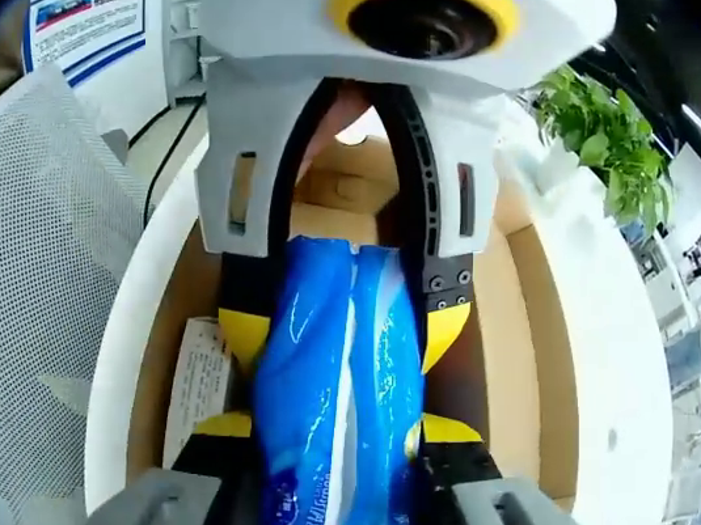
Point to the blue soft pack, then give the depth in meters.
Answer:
(337, 403), 0.076 meters

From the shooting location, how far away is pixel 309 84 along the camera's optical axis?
66 mm

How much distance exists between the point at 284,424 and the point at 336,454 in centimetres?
1.8

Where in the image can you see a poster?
(88, 11)

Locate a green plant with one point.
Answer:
[598,144]

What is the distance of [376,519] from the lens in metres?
0.056

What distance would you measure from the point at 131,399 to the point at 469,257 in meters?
0.225

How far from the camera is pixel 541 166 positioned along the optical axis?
46.8 cm

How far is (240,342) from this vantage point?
3.84 inches

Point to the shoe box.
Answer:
(520, 339)

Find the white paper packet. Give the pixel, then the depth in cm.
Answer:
(202, 385), 10.4 cm

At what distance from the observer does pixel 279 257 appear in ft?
0.302

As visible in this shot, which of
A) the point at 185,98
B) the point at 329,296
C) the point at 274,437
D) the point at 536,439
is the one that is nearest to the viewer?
the point at 274,437

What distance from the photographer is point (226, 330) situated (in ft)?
0.313

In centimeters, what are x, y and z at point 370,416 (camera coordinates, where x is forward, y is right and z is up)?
(7.5, 0.7, -4.7)

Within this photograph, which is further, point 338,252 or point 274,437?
point 338,252

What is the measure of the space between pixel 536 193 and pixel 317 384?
0.581 m

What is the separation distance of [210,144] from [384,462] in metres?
0.111

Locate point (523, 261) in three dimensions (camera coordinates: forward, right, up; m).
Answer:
(0.263, 0.192, 0.005)

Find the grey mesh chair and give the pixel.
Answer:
(22, 300)

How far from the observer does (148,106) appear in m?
1.400

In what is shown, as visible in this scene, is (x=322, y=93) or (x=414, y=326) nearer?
(x=322, y=93)

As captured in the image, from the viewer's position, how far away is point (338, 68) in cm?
5.9
